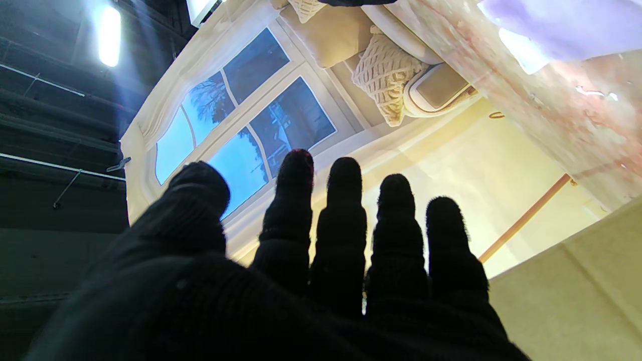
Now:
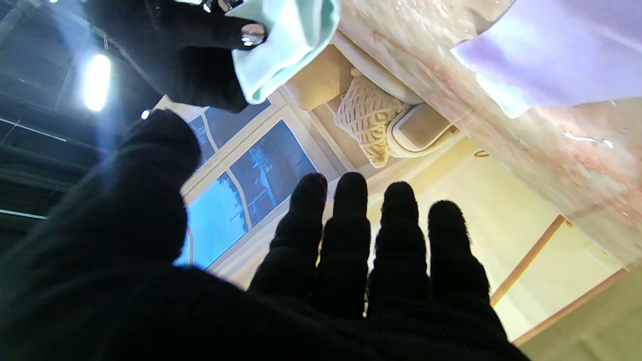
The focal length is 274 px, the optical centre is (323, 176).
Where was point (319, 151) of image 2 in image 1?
[337, 108]
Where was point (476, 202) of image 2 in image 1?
[486, 162]
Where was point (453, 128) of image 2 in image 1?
[471, 89]
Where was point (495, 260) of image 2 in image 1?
[499, 216]
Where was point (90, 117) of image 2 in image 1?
[106, 72]
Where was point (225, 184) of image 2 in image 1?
[245, 139]
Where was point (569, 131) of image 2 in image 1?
[580, 85]
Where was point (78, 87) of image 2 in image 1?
[92, 42]
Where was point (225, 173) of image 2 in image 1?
[246, 128]
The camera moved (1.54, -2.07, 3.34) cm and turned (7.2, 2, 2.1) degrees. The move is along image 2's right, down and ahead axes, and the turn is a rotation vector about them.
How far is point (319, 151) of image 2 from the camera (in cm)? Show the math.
Match in image 1: (337, 108)
Lens distortion: small
Without the rotation = (337, 108) rotated by (-7.2, -2, -2.1) degrees = (325, 143)
Disparity in y = 143 − 151 = -8 px, too small to triangulate
Depth ≈ 67.4 cm
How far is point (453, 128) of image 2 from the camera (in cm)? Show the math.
Match in image 1: (471, 89)
Lens distortion: small
Without the rotation = (471, 89) rotated by (-7.2, -2, -2.1) degrees = (452, 122)
Disparity in y = 122 − 128 = -6 px, too small to triangulate
Depth ≈ 58.9 cm
